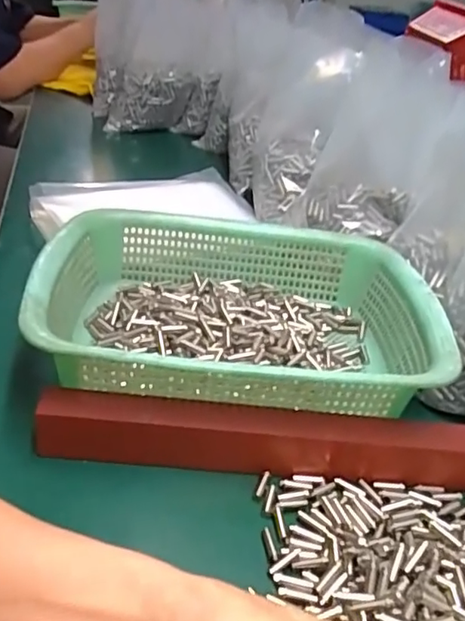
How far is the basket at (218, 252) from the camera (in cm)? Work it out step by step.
Endpoints: (22, 297), (456, 339)
Real size ≈ 34.4 cm
Size in pixels = √((456 − 22)² + (339 − 297)²) = 436 px
Focal length ≈ 570 px
Depth = focal length × real size / size in pixels = 570 × 34.4 / 436 = 45.0 cm
